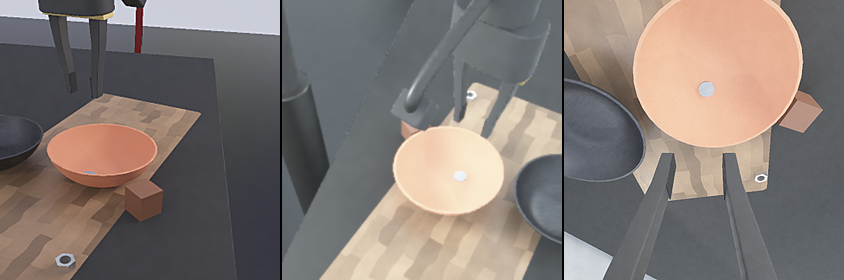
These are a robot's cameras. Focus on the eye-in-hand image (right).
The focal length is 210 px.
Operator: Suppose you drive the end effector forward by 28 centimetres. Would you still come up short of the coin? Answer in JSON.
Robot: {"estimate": false}
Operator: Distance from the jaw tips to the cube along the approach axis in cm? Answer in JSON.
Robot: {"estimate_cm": 10}
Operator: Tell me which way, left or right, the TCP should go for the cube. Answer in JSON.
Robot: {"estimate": "right"}
